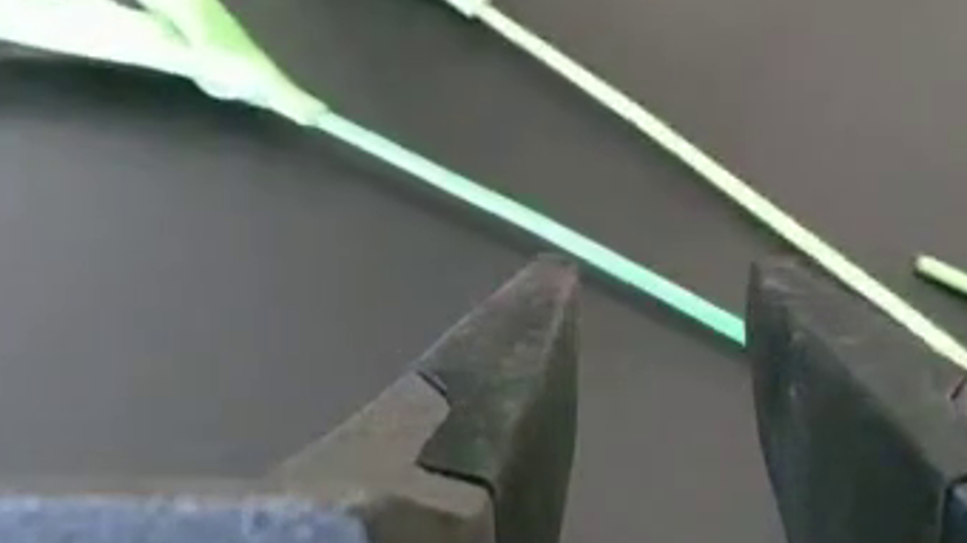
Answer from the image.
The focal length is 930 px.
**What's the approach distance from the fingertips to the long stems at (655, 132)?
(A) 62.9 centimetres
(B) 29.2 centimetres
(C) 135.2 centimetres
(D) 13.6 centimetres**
(D) 13.6 centimetres

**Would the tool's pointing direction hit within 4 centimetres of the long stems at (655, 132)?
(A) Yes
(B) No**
(A) Yes

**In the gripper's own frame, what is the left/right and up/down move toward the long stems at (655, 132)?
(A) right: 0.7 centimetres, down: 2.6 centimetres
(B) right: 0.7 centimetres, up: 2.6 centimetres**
(A) right: 0.7 centimetres, down: 2.6 centimetres

